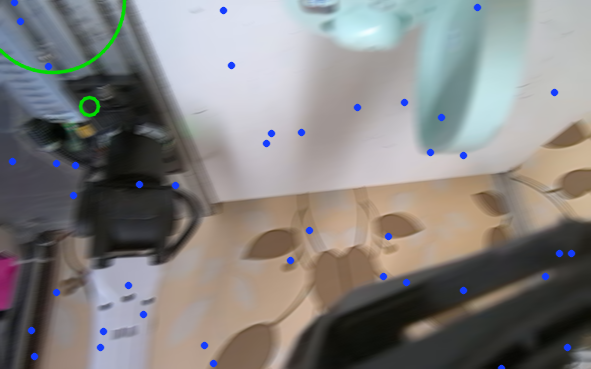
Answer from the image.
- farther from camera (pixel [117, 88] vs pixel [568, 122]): pixel [568, 122]
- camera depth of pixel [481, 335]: 5.8 cm
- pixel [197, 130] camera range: 46.5 cm
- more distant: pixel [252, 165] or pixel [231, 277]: pixel [231, 277]
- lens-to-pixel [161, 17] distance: 30.8 cm
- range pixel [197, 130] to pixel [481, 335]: 44.8 cm
